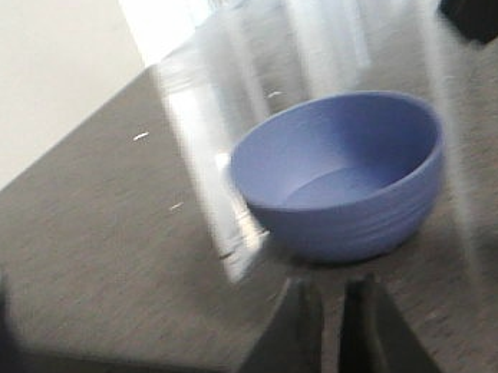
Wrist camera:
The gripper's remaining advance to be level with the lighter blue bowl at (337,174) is 15 in.
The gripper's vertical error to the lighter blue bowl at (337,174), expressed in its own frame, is 6 in down.
